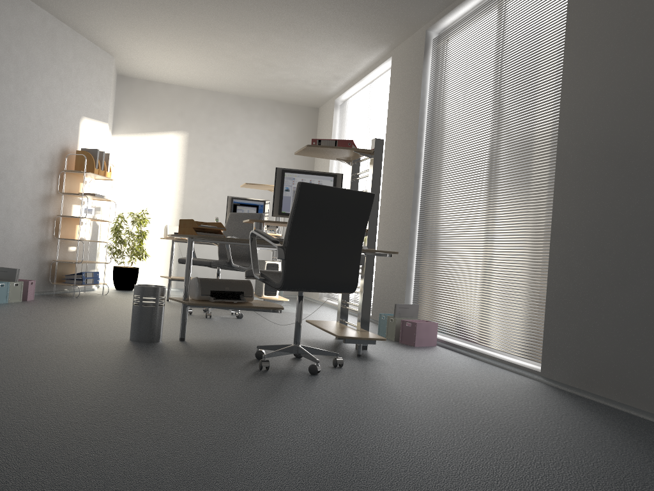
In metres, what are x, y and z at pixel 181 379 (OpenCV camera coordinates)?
(-0.71, 0.66, 2.79)

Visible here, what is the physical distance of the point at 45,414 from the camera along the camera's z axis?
2071 millimetres

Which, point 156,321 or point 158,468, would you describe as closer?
point 158,468

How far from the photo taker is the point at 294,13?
5.49 m

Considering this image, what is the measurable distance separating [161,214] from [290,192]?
14.6 ft

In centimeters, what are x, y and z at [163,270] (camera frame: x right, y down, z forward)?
(-238, 36, 823)

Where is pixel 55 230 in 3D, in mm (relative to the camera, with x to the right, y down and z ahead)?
(-3053, -169, 6363)

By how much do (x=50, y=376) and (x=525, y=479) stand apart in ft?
6.88

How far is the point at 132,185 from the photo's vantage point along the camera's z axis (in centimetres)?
810

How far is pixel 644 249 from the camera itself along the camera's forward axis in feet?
9.42

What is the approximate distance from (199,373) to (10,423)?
1.09 metres

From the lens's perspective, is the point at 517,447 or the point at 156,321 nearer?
the point at 517,447

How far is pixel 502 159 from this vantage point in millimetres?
4231

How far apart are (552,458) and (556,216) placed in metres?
1.85

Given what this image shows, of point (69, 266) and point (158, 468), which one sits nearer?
point (158, 468)

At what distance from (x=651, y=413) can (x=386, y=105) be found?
454 centimetres

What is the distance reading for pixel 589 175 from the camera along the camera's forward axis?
3.27 m

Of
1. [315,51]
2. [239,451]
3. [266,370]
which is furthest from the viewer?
[315,51]

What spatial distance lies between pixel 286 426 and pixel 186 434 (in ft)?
1.27

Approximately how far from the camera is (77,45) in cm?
651

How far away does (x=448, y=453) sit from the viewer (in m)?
2.00

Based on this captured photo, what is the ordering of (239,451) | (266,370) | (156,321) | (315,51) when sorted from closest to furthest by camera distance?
1. (239,451)
2. (266,370)
3. (156,321)
4. (315,51)

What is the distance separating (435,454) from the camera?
1.98 m
